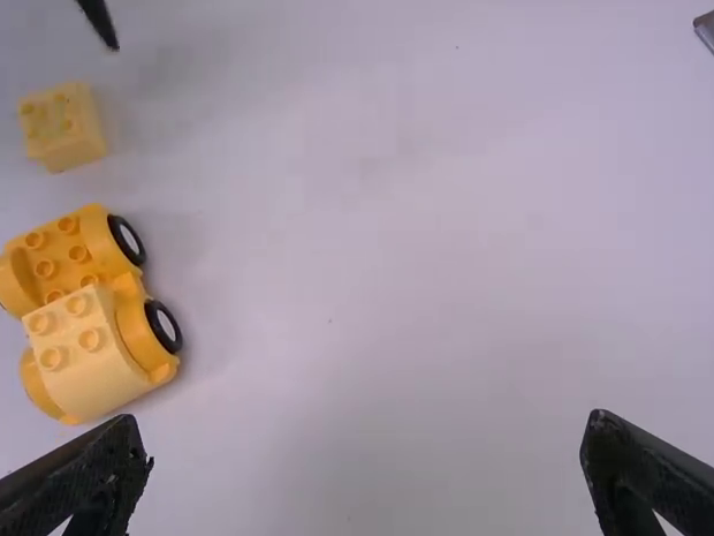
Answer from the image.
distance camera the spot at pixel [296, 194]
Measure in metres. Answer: Approximately 0.24 m
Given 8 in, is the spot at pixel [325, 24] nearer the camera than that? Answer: No
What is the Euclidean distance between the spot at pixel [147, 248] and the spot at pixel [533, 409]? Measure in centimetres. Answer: Approximately 21 cm
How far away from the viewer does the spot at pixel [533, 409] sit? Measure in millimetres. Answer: Approximately 215 mm
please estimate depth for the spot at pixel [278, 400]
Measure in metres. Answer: Approximately 0.22 m
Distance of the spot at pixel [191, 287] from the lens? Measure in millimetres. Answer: Approximately 231 mm
